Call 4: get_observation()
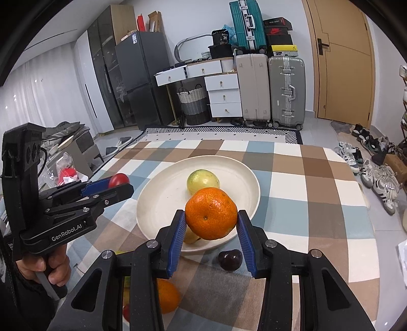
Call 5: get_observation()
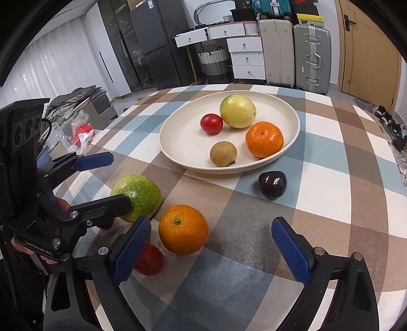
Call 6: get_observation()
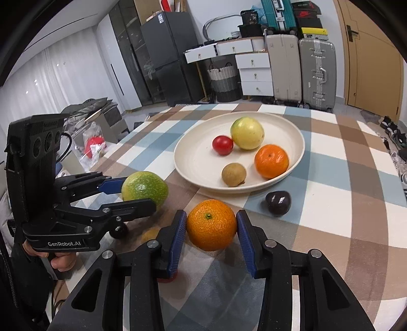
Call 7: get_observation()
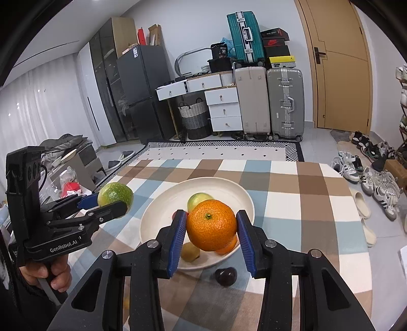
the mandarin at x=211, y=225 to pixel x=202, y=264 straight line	12 cm
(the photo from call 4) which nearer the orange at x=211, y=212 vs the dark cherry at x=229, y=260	The orange
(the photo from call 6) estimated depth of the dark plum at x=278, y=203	14 cm
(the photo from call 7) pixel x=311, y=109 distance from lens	160 cm
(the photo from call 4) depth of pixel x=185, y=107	173 cm
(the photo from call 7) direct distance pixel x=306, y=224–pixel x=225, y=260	14 cm
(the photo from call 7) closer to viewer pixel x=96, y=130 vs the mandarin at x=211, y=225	The mandarin at x=211, y=225
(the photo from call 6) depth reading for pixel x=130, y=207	12 cm
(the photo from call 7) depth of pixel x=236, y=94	141 cm
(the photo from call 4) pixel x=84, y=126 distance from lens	128 cm
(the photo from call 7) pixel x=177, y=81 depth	154 cm
